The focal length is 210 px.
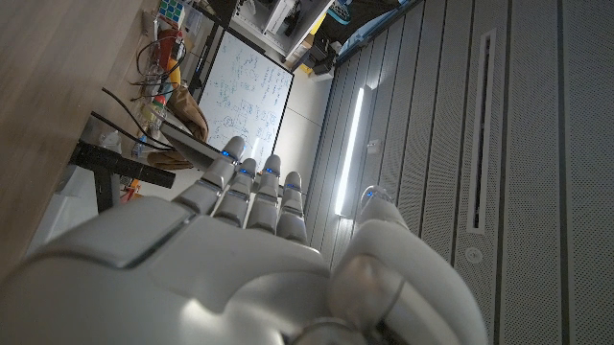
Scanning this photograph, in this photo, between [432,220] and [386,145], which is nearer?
[432,220]

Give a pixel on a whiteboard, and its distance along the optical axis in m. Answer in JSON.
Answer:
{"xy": [244, 91], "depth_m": 1.965}

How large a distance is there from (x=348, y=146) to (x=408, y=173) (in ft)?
2.156

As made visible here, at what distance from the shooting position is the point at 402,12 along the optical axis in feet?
6.749

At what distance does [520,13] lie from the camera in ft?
4.086

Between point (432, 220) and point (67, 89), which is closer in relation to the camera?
point (67, 89)

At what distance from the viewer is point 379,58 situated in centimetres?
217.1

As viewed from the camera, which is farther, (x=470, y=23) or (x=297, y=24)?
(x=297, y=24)

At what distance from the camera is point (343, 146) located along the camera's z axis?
224.7cm

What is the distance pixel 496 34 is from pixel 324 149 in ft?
5.210

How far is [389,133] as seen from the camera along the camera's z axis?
70.85 inches

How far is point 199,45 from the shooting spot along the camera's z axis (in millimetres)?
1808

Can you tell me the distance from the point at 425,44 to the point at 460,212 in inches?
51.61

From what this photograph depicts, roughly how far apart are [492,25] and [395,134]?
823 millimetres

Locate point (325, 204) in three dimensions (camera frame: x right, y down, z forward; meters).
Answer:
(0.244, 0.267, 2.266)

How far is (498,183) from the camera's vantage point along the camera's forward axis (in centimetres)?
111.1

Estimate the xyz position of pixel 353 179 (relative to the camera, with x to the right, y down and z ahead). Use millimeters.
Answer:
(475, 18, 1990)

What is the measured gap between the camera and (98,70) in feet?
1.150
